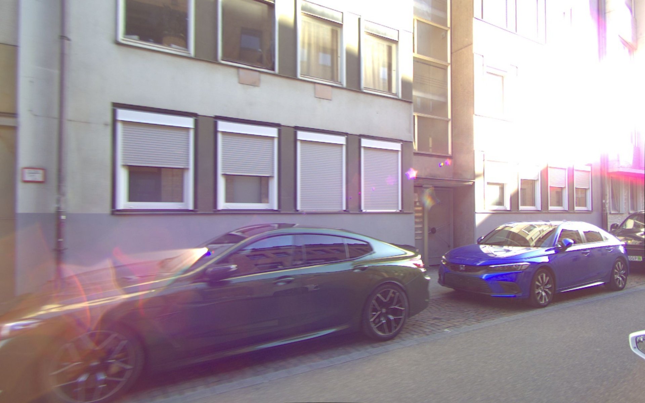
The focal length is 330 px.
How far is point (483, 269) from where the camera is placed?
564 cm

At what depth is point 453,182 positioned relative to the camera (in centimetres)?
954

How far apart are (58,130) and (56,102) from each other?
407 millimetres

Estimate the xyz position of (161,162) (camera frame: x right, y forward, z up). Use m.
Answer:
(-2.82, 5.70, 0.68)

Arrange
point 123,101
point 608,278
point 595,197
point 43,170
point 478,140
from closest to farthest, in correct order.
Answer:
point 43,170 → point 123,101 → point 608,278 → point 478,140 → point 595,197

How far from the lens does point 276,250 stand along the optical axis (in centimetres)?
475

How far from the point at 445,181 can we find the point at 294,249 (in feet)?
21.2

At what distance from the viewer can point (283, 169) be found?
6787 millimetres

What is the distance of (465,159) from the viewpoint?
9.68 m

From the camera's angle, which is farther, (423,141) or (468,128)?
(423,141)

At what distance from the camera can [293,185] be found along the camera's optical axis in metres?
6.84

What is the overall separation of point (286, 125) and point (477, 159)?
5.92 meters

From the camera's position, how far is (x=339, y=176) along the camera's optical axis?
7.34 metres

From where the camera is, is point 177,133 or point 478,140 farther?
point 478,140

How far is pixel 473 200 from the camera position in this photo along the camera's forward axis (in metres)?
9.49

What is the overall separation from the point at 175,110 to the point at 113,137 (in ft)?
3.46

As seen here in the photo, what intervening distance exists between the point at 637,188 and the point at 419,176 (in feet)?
42.3

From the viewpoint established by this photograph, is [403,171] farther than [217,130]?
Yes

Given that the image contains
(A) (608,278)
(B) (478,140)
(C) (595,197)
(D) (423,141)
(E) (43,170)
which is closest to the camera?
(E) (43,170)

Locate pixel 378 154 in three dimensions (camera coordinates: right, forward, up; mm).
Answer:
(1282, 7888, 1134)

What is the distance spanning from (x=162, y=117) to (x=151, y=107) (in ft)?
0.70

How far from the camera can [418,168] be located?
9.51 metres

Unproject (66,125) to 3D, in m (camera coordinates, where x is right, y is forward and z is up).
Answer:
(-3.97, 5.07, 1.16)
